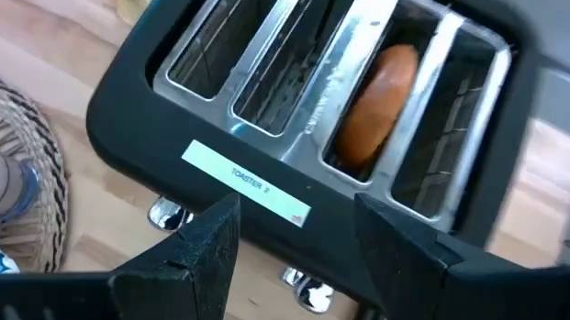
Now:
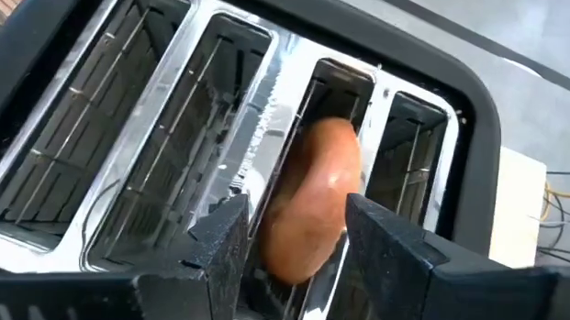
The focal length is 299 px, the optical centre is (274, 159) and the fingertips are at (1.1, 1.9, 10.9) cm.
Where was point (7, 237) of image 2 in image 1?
[182, 87]
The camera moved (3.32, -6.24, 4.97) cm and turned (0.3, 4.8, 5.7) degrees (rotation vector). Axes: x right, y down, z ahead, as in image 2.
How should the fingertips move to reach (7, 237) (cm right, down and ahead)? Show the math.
In image 1: (182, 87)
Lens distortion: small
With the camera's turn undone = (182, 87) rotated by (-0.3, -4.8, -5.7) degrees = (147, 97)
Shift in x = 147 - 7 = 140 px
Pixels from centre = 147 - 274 = -127 px
Depth = (focal length × move right - pixels from centre × move ahead) / shift = (299 × 3.32 - (-127) × 4.97) / 140 = (992.68 - (-631.19)) / 140 = 1623.87 / 140 = 11.6 cm
Right of the camera ≈ -10.5 cm
Down from the camera ≈ 3.1 cm
From the fingertips = (right, down, depth) - fingertips = (-10.5, 3.1, 11.6) - (1.1, 1.9, 10.9) = (-11.6, 1.2, 0.7) cm
Would the fingertips close on that exact spot? no
